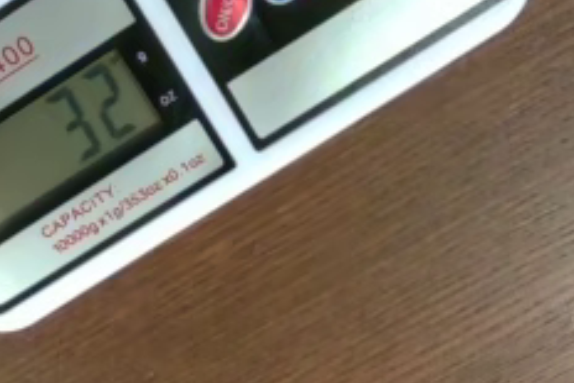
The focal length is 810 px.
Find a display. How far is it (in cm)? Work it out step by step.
Pixel: (90, 117)
Opposite edges: (16, 112), (61, 184)
Apparent span = √((61 − 16)² + (184 − 112)²) = 85 px
True span ≈ 1.8 cm
Depth = focal length × true span ÷ apparent span = 810 × 1.8 ÷ 85 = 17.2 cm
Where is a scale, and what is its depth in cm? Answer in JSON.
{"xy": [70, 3], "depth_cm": 16.7}
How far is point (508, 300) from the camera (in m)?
0.212
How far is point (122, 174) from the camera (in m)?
0.181
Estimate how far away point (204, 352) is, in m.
0.211
